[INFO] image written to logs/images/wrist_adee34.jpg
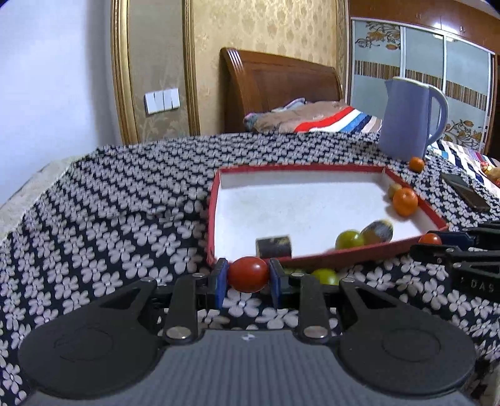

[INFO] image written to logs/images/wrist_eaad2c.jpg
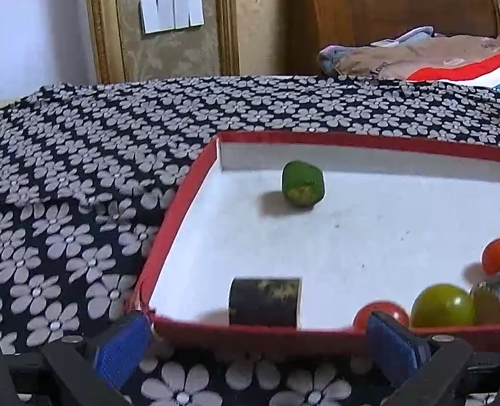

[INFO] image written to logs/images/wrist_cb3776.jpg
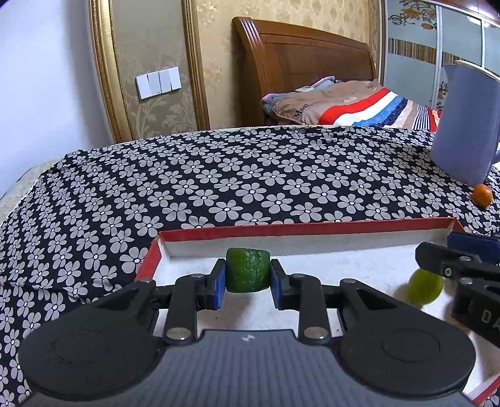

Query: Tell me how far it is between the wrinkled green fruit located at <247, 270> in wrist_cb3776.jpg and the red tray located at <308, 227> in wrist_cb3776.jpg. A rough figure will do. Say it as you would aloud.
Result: eight centimetres
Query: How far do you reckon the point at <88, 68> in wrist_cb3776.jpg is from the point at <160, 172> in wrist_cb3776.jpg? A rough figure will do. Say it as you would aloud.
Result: sixty-five centimetres
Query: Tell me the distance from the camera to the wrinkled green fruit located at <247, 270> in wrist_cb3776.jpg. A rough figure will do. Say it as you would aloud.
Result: fourteen centimetres
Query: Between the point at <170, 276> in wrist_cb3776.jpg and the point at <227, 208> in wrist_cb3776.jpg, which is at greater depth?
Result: the point at <227, 208> in wrist_cb3776.jpg
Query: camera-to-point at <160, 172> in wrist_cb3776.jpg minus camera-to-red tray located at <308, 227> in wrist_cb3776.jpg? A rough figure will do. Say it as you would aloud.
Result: sixteen centimetres
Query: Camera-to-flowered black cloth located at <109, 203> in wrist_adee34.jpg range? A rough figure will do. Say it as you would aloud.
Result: thirty-six centimetres
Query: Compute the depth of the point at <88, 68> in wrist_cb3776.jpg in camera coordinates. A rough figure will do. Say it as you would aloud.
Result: fifty-eight centimetres
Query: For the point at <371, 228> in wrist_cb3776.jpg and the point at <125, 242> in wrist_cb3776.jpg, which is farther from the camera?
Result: the point at <125, 242> in wrist_cb3776.jpg
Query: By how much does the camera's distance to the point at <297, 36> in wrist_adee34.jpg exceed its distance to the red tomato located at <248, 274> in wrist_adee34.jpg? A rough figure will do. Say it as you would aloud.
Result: one hundred forty-five centimetres
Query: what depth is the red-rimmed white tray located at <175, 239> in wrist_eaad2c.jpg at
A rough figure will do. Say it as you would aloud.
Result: twenty-four centimetres
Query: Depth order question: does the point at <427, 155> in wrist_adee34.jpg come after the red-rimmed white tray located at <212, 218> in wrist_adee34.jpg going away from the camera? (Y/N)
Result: Y
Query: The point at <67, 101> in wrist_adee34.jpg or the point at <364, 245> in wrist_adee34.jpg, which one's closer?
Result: the point at <364, 245> in wrist_adee34.jpg
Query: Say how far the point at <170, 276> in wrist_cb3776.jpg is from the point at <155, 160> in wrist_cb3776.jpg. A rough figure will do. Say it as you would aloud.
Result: twenty-six centimetres
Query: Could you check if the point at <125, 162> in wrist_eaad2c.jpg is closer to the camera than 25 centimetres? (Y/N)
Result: N
